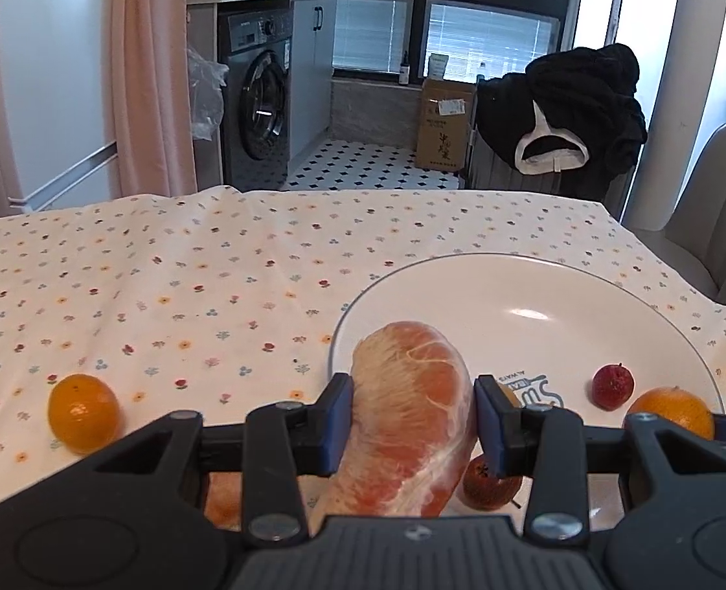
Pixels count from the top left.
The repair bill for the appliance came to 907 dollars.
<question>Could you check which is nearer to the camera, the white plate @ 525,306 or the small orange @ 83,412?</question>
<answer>The closer one is the small orange.</answer>
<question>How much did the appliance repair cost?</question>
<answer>The appliance repair cost 907 dollars.</answer>
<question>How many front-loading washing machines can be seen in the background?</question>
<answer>One washing machine</answer>
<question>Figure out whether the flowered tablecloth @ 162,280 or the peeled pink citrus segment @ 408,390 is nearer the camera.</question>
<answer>The peeled pink citrus segment, I think.</answer>
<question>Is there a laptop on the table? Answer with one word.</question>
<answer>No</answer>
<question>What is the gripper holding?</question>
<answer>The gripper is holding a peeled, pinkish-orange citrus segment.</answer>
